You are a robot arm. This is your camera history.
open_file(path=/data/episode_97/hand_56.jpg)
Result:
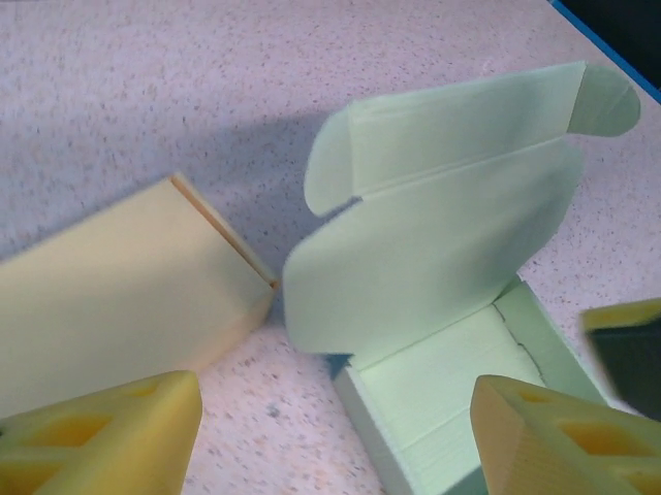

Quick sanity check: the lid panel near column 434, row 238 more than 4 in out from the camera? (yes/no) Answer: Yes.
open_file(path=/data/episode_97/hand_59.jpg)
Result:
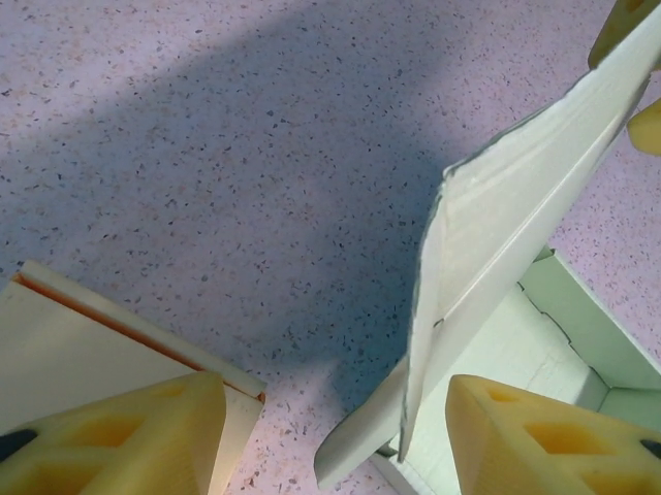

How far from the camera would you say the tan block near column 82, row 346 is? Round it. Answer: Roughly 6 in.
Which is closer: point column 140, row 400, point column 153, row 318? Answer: Point column 140, row 400.
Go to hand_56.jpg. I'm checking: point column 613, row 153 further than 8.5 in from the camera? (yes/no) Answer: Yes.
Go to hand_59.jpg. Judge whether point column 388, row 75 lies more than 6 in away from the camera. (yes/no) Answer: Yes.
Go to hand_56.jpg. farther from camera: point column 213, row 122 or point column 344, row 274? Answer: Point column 213, row 122.
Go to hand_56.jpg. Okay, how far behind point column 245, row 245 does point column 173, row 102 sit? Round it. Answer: Roughly 4 in.
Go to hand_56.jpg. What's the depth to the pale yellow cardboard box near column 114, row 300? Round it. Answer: Roughly 8 in.
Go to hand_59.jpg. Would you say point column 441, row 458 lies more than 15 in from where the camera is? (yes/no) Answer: No.
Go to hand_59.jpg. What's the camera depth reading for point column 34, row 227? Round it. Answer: Roughly 7 in.
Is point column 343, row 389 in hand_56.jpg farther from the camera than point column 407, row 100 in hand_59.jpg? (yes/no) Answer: No.
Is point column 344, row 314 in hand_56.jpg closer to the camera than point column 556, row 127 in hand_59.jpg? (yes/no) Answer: No.
